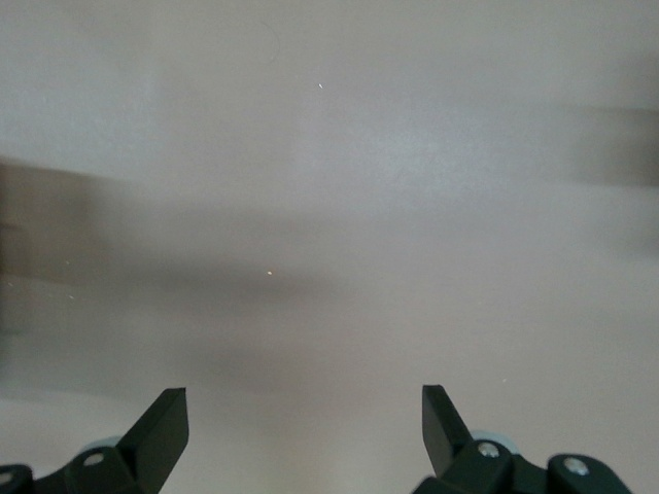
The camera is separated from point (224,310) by 24 in.
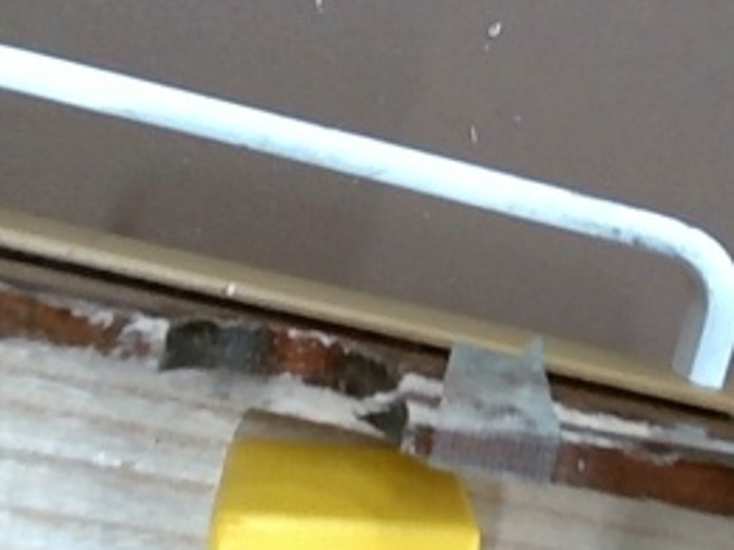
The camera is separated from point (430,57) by 14 in.
